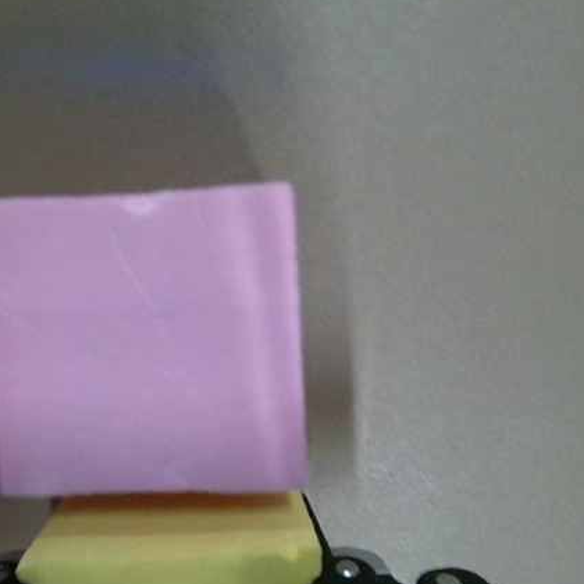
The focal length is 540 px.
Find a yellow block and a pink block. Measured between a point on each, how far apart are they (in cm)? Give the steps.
Yellow block: pixel (143, 572), depth ≈ 10.6 cm
Pink block: pixel (141, 321), depth ≈ 10.3 cm
Gap in the image plane ≈ 4.9 cm
Depth gap = 10.6 - 10.3 = 0.3 cm
Total distance = √(gap in the image plane² + depth gap²) = √(4.9² + 0.3²) = 4.9 cm
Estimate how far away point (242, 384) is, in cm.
10.3
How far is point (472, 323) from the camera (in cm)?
15.9
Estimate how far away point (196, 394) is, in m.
0.104
